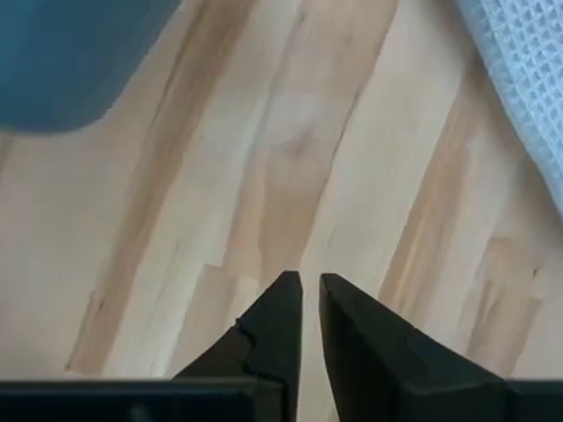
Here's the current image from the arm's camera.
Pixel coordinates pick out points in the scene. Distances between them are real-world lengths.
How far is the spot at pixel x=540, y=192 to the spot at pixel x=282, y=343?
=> about 20.9 cm
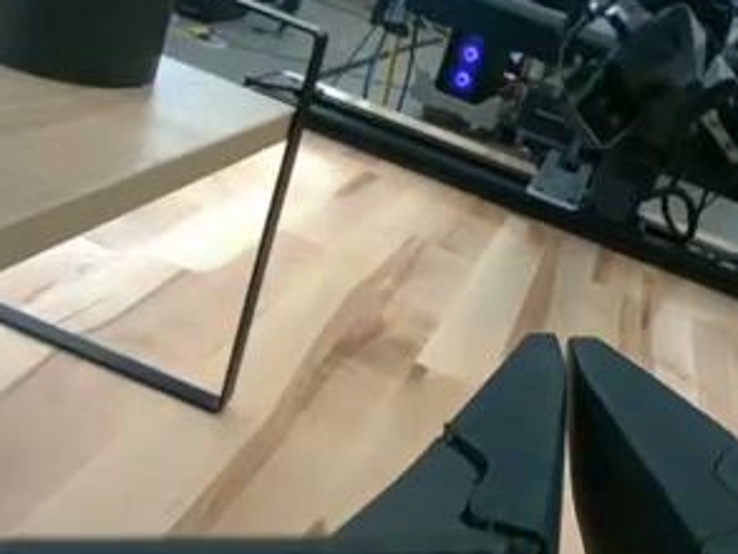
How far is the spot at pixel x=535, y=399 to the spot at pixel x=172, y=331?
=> about 30.4 cm
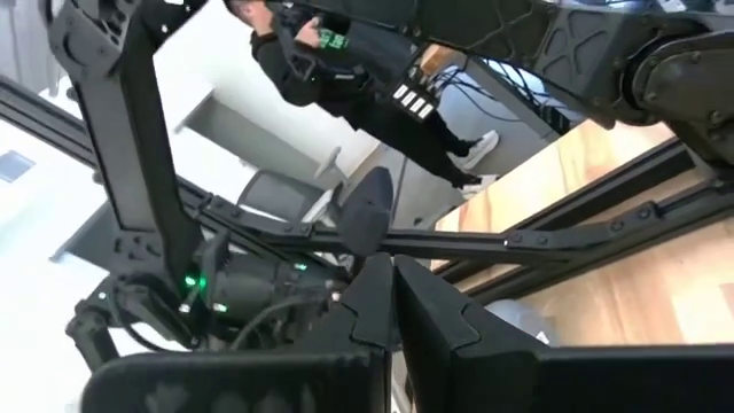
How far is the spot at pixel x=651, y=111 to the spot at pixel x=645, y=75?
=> about 2.3 cm
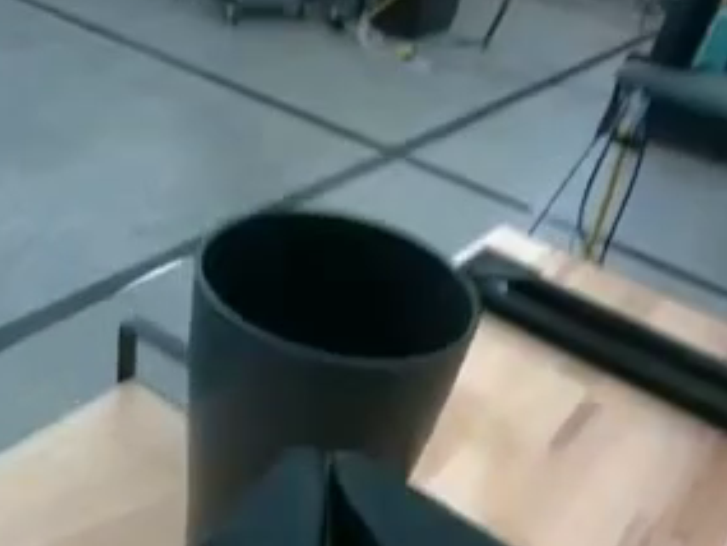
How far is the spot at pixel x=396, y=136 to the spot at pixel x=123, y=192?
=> about 125.2 cm
